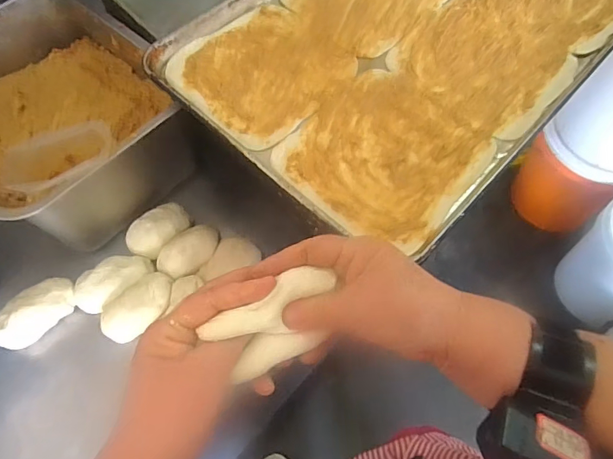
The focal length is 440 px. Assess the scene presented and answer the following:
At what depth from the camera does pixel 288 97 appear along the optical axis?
1.630 ft

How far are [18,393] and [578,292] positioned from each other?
4.402ft

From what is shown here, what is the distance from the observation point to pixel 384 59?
1.699 ft

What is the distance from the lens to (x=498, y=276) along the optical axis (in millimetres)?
1359

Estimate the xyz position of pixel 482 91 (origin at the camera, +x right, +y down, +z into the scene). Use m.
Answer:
(0.205, -0.161, 0.487)

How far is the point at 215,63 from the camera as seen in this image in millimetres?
528

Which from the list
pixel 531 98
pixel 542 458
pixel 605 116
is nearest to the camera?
pixel 542 458

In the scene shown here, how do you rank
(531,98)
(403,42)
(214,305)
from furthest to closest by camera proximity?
(403,42) > (531,98) > (214,305)

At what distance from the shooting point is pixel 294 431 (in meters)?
1.19

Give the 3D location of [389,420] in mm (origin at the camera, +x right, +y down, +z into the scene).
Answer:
(237, 533, 1254)

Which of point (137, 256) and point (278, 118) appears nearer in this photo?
point (278, 118)

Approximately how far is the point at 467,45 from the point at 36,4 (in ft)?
2.05

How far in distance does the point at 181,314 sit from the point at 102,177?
0.36 meters

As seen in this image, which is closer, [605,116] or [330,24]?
[330,24]

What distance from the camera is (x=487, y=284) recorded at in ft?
4.50

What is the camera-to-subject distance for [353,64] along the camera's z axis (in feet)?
1.70

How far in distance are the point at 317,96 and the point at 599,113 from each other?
0.86 meters

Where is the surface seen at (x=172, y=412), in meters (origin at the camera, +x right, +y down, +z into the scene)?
(-0.077, 0.105, 0.266)

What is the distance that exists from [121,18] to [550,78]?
1.854ft

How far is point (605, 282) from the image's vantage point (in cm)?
113.5

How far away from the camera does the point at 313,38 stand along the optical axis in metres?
0.54

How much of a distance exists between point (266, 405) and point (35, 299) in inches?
30.18

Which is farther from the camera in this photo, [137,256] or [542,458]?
[137,256]
